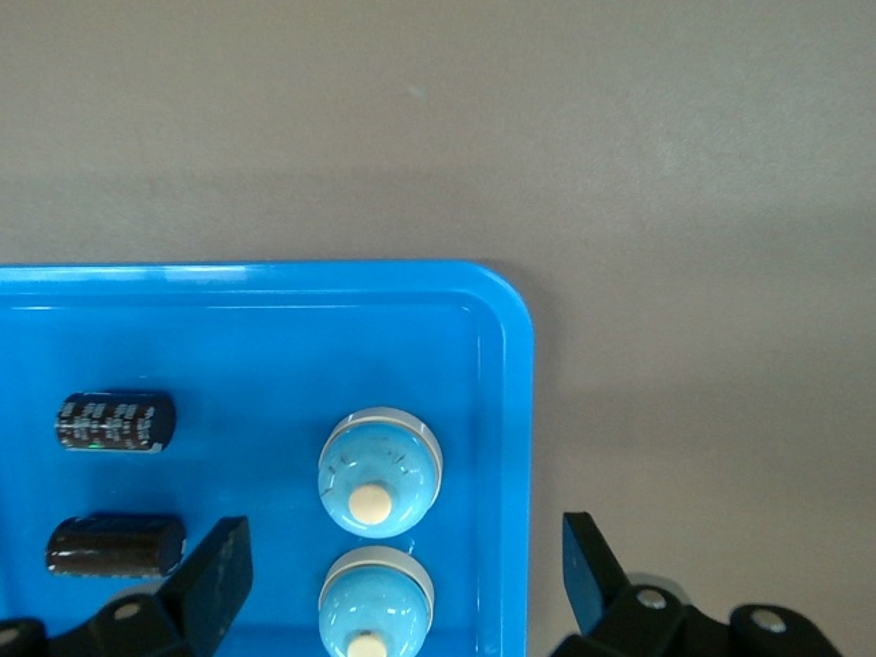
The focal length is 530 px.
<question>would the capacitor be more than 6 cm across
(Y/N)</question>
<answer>N.</answer>
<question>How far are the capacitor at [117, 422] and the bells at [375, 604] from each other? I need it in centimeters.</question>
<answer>15.7 cm or so.</answer>
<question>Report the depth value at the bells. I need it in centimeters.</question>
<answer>26.9 cm or so.</answer>
